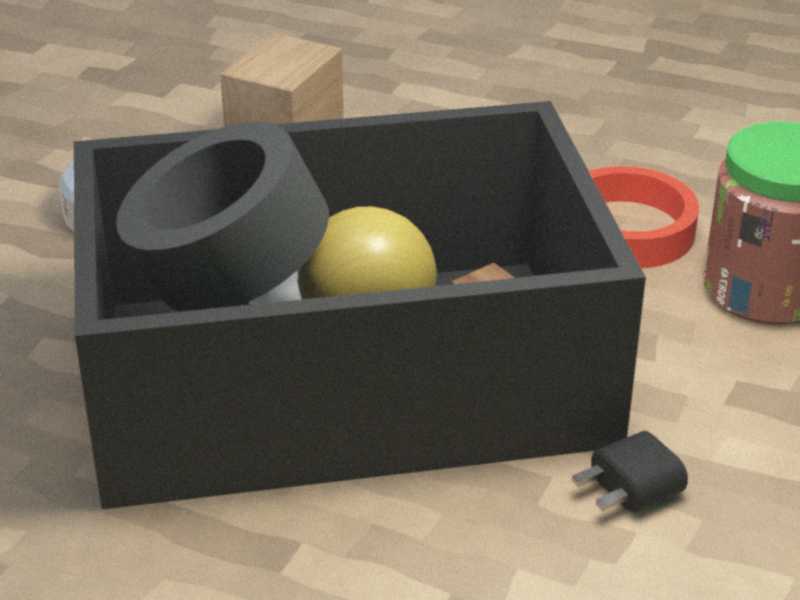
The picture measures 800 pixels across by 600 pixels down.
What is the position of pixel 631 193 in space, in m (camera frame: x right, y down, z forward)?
(0.167, -0.077, 1.090)

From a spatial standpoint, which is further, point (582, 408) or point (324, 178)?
point (324, 178)

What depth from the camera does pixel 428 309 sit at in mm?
795

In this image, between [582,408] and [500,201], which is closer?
[582,408]

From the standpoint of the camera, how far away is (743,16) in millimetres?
1347

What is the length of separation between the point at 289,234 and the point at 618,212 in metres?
0.347

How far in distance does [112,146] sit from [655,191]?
39.2cm

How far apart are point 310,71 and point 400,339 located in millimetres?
339

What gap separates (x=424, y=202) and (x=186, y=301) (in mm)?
215

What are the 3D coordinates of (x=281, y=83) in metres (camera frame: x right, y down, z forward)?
(-0.083, -0.152, 1.065)

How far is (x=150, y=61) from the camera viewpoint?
4.182 ft

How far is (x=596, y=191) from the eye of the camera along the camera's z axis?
878mm

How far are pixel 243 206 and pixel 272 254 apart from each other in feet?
0.101

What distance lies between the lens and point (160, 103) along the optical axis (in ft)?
3.986

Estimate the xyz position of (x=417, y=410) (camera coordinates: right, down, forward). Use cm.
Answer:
(1.0, 6.1, 83.4)

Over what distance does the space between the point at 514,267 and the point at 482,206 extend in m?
0.055

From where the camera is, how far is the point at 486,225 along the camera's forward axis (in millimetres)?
1001

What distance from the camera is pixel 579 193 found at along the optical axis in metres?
0.879

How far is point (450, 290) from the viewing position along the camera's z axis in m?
0.798

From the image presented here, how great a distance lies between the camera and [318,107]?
43.38 inches
